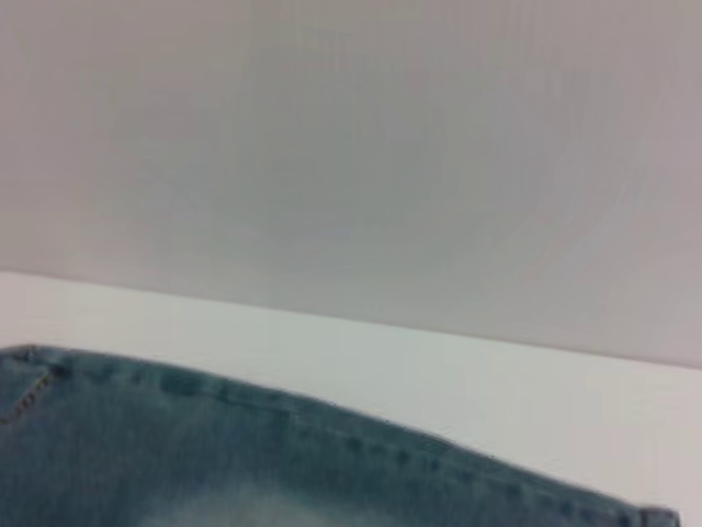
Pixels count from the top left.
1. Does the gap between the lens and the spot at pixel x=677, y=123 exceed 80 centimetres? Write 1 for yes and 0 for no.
0
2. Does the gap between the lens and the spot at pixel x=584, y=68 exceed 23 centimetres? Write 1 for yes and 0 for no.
1
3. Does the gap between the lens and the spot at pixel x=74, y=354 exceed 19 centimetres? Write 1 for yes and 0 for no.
1
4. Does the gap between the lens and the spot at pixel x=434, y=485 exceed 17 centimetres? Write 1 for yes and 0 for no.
1
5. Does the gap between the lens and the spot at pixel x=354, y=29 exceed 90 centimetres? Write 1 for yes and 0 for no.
0
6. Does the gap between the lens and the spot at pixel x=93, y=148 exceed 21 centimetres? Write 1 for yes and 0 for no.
1
